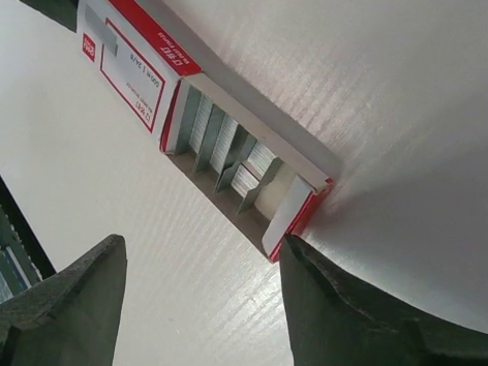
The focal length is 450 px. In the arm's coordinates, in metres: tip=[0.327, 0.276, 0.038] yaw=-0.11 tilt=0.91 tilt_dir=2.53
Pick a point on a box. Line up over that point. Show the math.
Box: pixel (250, 157)
Going straight down, the gripper lands at: (248, 219)
Offset right in the image ≈ -0.003 m
Offset up in the image ≈ 0.023 m
Image right, in the arm's axes = (cos(yaw), sin(yaw)) = (cos(-0.11), sin(-0.11)) = (0.994, -0.110)
Image up, in the arm's axes = (-sin(yaw), cos(yaw)) = (0.110, 0.994)
Move = offset right · image right + offset up · image up = -0.003 · (0.994, -0.110) + 0.023 · (0.110, 0.994) = (0.000, 0.023) m
Goal = tip + move = (0.327, 0.276) + (0.000, 0.023) = (0.327, 0.299) m
Distance to move = √(0.000² + 0.023²) = 0.023 m
Lined up to begin with (within 0.02 m)? 0.023 ≥ 0.02, so no
